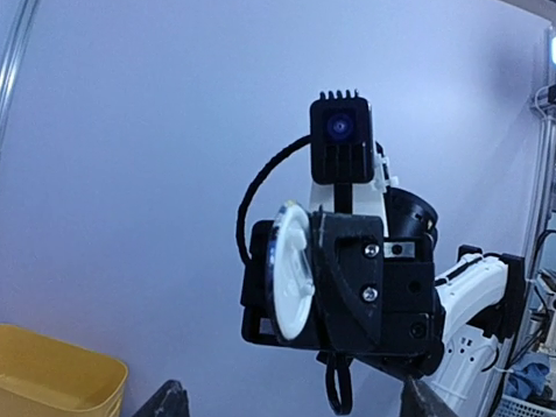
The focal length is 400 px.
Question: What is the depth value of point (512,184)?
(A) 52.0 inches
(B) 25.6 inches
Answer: (B)

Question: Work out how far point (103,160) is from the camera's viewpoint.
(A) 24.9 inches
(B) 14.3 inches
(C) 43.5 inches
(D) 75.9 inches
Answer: (A)

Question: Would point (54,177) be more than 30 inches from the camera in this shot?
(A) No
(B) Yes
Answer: (A)

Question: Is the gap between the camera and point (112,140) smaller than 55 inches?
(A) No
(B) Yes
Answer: (B)

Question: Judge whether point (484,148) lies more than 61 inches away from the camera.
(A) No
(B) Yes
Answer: (A)

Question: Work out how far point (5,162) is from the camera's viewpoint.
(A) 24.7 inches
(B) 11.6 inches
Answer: (A)

